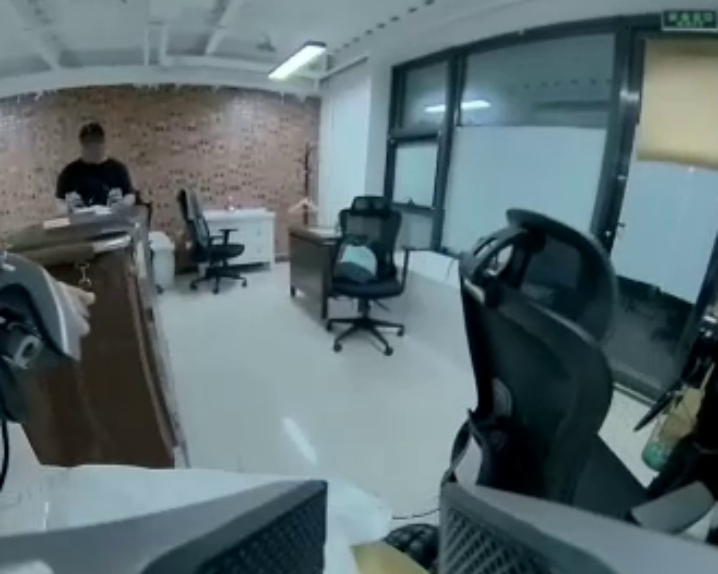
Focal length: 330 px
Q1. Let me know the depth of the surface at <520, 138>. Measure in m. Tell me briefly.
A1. Looking through the camera, the surface at <520, 138> is about 2.507 m away.

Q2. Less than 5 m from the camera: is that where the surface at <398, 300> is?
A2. Yes.

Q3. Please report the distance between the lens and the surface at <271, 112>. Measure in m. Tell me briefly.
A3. From the viewpoint of this photo, the surface at <271, 112> is 4.399 m away.

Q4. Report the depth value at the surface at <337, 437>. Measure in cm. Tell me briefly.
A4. The surface at <337, 437> appears at a camera distance of 157.6 cm.

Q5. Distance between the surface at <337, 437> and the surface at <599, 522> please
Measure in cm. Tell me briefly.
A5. The estimated distance from the surface at <599, 522> to the surface at <337, 437> is 168.4 cm.

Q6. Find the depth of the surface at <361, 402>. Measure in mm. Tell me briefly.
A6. The estimated depth of the surface at <361, 402> from the camera is 1869 mm.

